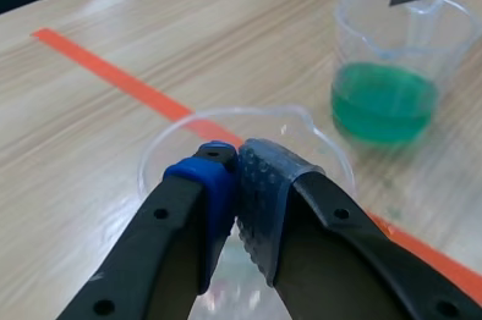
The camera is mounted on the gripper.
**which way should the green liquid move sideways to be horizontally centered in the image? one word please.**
Left

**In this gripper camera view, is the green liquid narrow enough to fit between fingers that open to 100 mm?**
Yes

